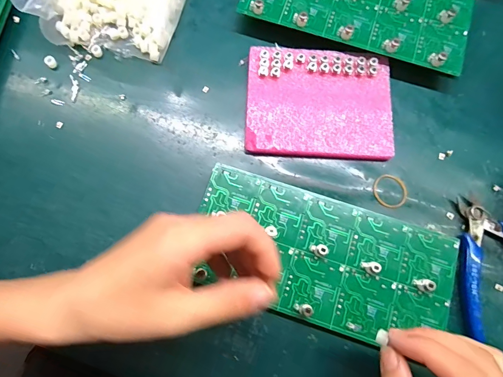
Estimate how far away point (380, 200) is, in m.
0.312
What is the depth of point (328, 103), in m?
0.319
